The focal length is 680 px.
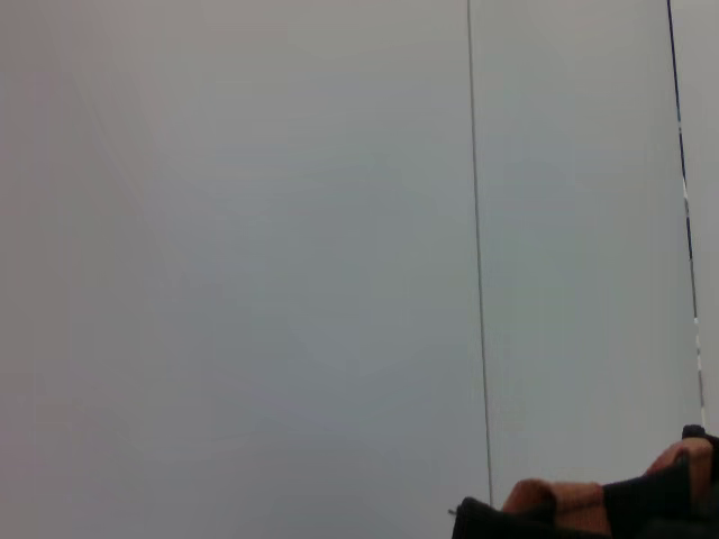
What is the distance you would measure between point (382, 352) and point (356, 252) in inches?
2.94

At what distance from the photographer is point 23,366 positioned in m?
0.35

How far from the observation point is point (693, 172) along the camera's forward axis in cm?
85.2

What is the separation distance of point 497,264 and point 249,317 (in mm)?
252

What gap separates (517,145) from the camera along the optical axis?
635mm

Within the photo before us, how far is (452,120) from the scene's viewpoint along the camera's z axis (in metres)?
0.58

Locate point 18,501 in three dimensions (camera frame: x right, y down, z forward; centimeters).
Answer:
(-16.3, 11.2, 33.7)

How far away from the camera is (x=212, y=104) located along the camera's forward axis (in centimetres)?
43.5

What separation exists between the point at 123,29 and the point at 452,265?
29.6cm

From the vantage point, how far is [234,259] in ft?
1.40

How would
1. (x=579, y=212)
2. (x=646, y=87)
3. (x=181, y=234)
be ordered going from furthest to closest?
(x=646, y=87) > (x=579, y=212) > (x=181, y=234)

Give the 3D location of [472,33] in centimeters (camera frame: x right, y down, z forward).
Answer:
(10.7, -21.4, 61.4)

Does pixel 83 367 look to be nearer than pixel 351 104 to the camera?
Yes

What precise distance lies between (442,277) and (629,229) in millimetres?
308

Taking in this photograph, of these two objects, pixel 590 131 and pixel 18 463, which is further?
pixel 590 131

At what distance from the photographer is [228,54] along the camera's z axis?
44.8 cm

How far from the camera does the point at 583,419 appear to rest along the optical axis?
64.4cm

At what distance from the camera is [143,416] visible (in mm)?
379

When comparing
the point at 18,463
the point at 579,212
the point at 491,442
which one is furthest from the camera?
the point at 579,212

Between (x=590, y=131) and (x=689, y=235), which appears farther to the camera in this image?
(x=689, y=235)

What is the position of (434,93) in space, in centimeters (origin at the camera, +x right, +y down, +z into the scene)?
(6.8, -14.9, 56.9)

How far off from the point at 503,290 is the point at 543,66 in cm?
24.1

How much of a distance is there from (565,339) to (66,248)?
0.45 meters
